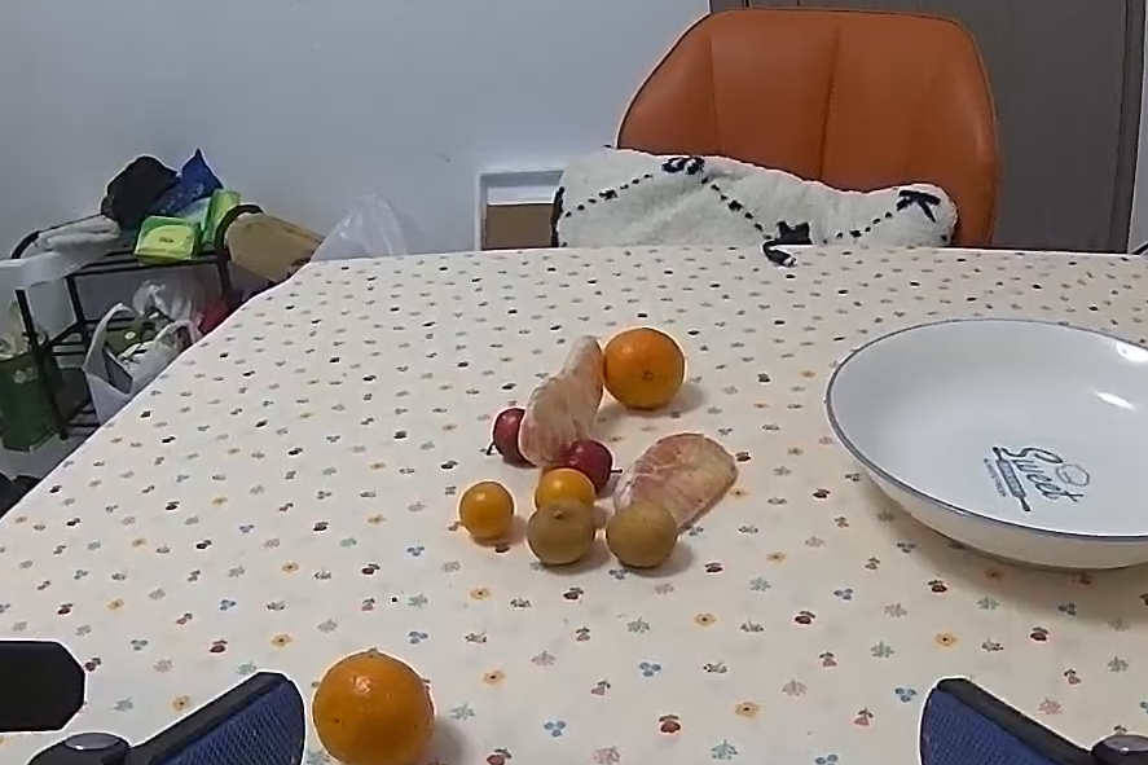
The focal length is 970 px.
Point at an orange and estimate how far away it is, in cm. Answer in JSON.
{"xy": [374, 715], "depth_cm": 28.4}
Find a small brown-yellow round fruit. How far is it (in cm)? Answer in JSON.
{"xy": [641, 533], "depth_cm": 38.0}
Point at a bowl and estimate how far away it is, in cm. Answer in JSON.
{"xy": [1029, 440], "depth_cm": 44.3}
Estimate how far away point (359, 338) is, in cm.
62.7
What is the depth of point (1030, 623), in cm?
33.8
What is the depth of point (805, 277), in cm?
67.3
